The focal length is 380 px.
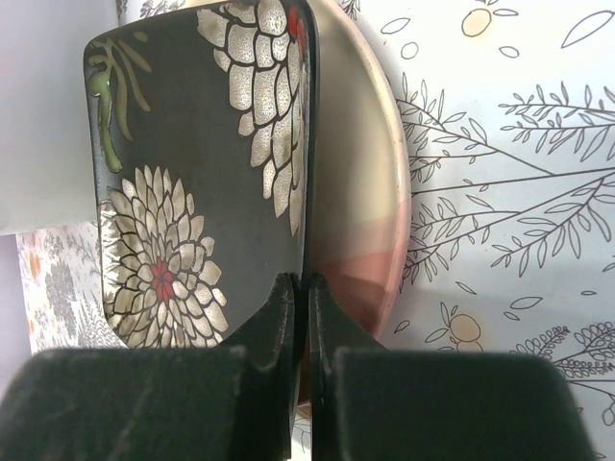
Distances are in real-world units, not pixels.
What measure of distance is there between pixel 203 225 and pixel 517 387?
18.7cm

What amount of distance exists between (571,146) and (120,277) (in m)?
0.25

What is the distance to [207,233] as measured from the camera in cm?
20.1

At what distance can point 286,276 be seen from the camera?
138 mm

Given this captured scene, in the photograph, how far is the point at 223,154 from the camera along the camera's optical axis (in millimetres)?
178

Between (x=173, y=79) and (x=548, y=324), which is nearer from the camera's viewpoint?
(x=548, y=324)

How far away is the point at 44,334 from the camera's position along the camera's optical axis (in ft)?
1.98

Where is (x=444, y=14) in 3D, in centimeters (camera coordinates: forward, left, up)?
(11.9, -4.4, 7.0)

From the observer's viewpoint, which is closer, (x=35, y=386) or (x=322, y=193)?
(x=35, y=386)

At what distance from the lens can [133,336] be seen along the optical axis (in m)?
0.25

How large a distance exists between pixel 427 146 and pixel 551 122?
0.120ft

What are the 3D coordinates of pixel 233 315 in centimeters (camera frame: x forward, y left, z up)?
(20.0, 3.9, -4.3)

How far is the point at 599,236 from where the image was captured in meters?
0.10

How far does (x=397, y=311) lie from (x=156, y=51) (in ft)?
0.53

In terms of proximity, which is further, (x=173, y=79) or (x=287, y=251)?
(x=173, y=79)

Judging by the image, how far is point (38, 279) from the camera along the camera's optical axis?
0.58 metres

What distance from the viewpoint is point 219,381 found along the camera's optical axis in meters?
0.03

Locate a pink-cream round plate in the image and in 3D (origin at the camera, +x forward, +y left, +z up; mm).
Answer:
(361,193), at (135, -19, 15)
